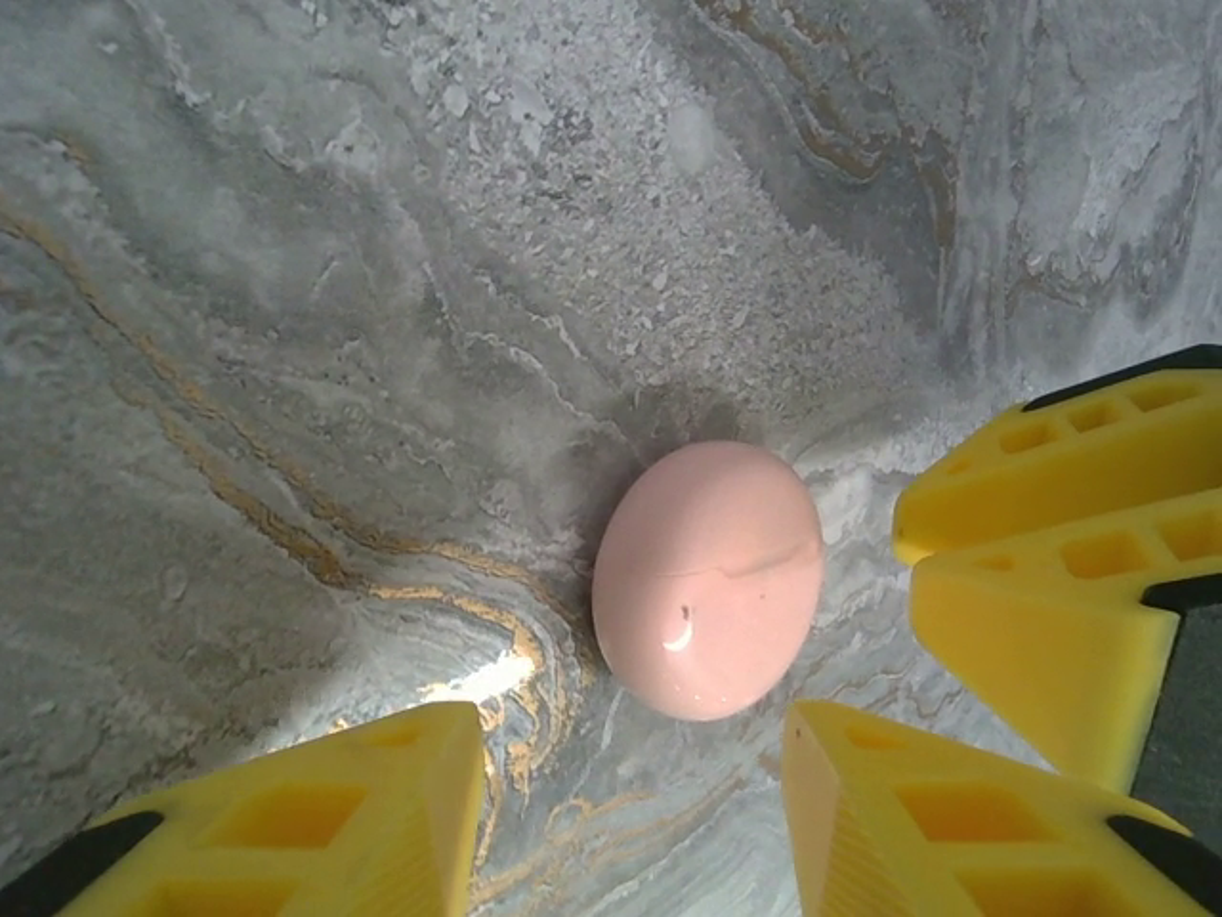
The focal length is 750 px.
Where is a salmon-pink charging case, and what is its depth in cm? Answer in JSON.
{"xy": [707, 583], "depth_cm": 11.8}
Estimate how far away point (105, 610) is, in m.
0.084
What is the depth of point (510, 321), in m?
0.115
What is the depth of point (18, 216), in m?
0.075
